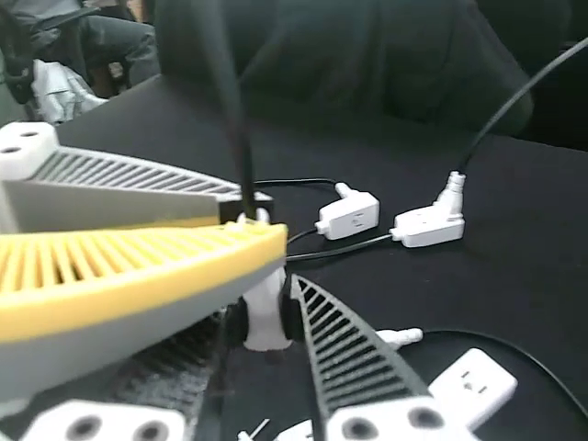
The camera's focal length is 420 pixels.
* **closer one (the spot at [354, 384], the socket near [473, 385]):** The spot at [354, 384]
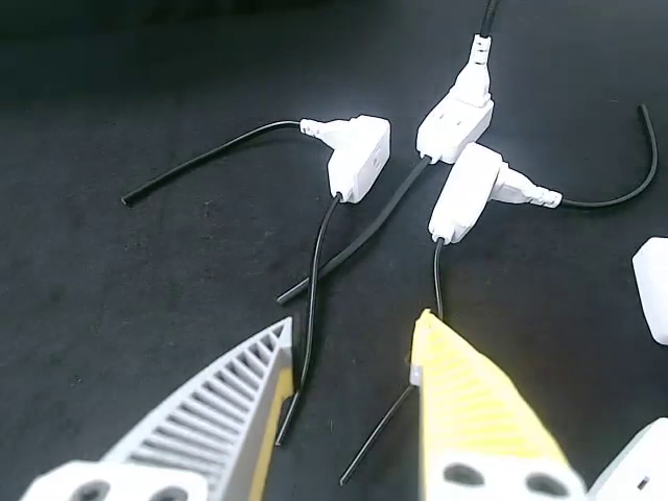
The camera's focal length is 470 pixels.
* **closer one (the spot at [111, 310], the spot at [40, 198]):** The spot at [111, 310]
